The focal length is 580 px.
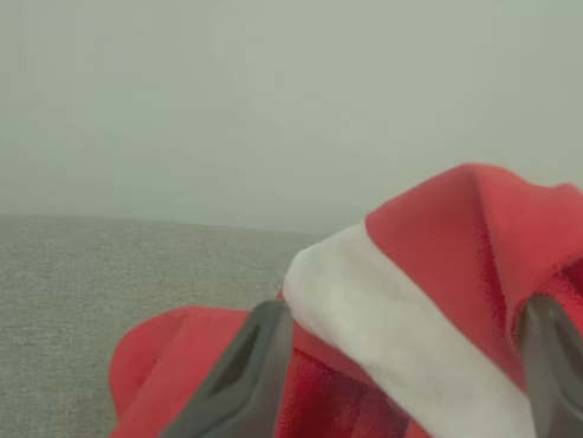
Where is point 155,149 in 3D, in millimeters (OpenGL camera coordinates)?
(-114, 58, -527)

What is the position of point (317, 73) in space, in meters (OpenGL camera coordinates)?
(0.022, 0.123, -0.508)

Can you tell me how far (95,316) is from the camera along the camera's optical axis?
0.856 ft

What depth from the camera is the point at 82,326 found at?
0.26 meters

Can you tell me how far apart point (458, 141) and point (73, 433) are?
47.1 cm

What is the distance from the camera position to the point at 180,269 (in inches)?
11.72

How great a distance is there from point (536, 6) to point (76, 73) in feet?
1.26

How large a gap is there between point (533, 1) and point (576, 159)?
0.20 meters

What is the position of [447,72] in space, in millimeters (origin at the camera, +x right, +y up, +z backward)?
(142, 135, -530)

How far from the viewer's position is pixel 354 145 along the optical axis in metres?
0.56

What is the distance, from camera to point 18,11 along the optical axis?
1.433 ft

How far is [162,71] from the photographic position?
1.584 feet

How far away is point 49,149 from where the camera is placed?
0.51 meters

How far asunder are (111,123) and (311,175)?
181 mm

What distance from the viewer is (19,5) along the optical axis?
1.423ft

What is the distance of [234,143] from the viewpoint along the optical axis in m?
0.54
